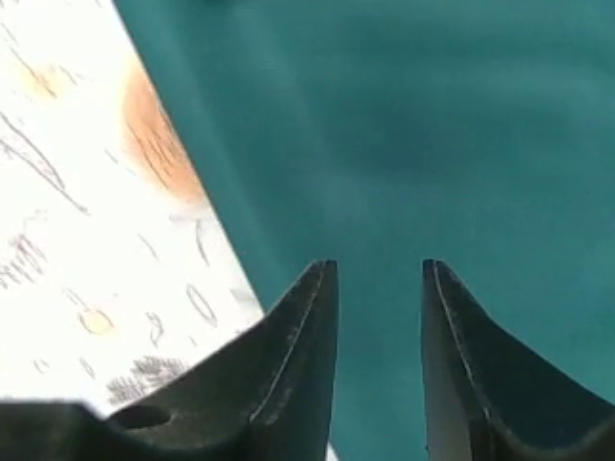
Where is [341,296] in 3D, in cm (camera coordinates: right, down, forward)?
(1.0, 1.8, 21.3)

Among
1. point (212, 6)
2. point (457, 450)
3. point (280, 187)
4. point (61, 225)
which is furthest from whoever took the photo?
point (61, 225)

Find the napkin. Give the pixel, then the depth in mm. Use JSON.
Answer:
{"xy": [575, 4], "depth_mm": 163}

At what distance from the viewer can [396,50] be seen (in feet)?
0.578

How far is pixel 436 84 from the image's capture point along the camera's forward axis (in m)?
0.179

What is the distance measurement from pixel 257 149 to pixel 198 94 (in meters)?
0.020

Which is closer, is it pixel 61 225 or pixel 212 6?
pixel 212 6

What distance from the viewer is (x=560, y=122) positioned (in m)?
0.178

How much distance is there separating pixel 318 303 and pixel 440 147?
8.0cm

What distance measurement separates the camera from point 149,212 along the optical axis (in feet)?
0.701

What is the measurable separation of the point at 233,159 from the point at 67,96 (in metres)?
0.047

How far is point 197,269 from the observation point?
0.220m

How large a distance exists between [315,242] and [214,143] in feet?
0.124

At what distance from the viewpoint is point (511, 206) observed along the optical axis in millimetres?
191

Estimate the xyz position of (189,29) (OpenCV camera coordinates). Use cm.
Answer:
(-2.8, -4.8, 17.8)

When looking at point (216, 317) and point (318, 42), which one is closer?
point (318, 42)

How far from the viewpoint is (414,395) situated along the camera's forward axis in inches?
8.95

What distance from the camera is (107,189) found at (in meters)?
0.212
